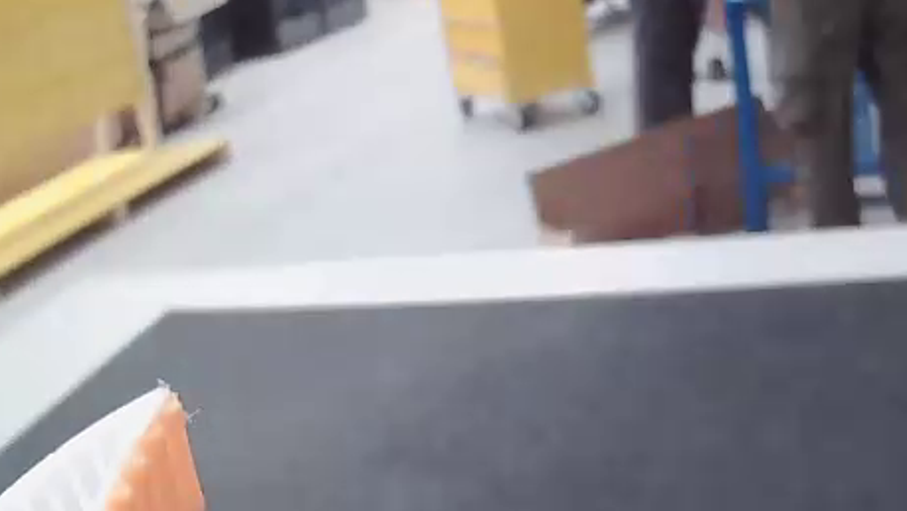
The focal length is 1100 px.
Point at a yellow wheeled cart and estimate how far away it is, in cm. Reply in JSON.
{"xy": [513, 2], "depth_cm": 480.1}
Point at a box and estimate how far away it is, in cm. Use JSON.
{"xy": [668, 181], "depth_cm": 315.5}
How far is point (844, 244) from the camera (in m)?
1.084
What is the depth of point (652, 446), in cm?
75.5
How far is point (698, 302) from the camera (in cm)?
99.3
